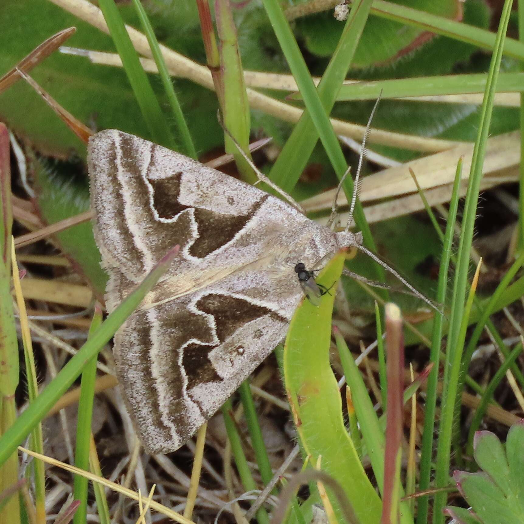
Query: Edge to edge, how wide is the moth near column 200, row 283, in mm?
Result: 17
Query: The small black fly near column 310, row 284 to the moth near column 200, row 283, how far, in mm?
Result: 10
